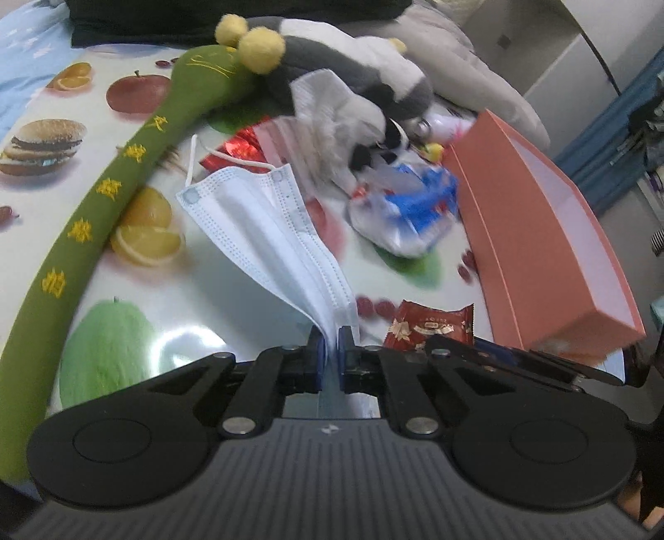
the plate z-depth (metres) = No plate visible
spatial distance the spot at column 73, row 219 to the fruit-print cloth at column 125, row 332 (metres) = 0.079
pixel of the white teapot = White teapot not found
pale blue face mask (x, y) = column 266, row 224
